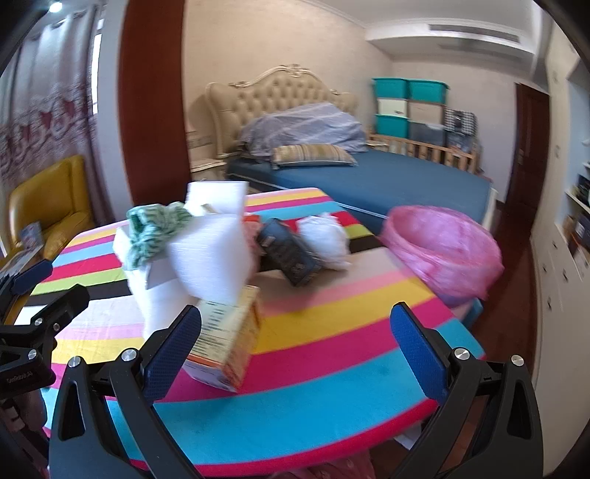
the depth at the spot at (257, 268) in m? 0.311
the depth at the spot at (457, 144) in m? 2.282
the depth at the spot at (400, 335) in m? 0.095
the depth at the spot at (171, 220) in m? 0.170
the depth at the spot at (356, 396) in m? 0.160
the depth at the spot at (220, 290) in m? 0.179
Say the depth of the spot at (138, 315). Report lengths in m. 0.239
